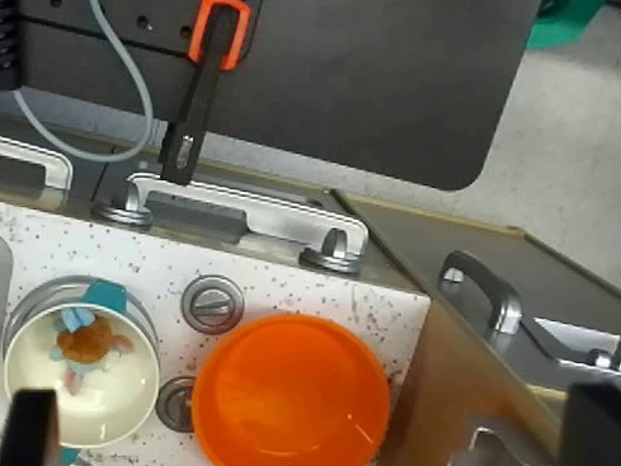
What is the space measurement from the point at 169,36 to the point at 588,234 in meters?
1.008

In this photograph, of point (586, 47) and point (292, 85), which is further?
point (586, 47)

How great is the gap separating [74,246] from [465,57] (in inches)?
14.46

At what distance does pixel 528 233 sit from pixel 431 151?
77.4 cm

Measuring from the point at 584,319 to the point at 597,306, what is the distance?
7.5cm

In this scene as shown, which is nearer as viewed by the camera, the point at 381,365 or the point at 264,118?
the point at 264,118

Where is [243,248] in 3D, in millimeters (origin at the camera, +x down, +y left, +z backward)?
(13, 59, -811)

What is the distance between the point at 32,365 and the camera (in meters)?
0.735

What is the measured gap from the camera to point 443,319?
77.2 cm

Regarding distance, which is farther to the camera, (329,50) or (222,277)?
(222,277)

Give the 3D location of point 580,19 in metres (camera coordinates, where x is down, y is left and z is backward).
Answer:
(-0.235, -0.295, -1.131)

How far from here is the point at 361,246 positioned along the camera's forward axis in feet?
2.758

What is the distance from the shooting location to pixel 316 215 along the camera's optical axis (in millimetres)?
911

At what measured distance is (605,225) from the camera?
141.4 centimetres

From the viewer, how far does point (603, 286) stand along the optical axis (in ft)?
3.535

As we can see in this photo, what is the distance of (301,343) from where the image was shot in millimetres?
768

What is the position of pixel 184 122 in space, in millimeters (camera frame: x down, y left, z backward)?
(-60, 69, -508)

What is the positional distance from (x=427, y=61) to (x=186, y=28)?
13.9cm

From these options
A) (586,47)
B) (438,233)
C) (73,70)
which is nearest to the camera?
(73,70)

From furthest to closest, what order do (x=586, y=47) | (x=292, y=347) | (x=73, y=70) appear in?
(x=586, y=47) > (x=292, y=347) > (x=73, y=70)

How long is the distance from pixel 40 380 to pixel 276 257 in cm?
22.8

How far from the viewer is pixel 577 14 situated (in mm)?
1132

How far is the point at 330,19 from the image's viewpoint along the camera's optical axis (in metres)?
0.545
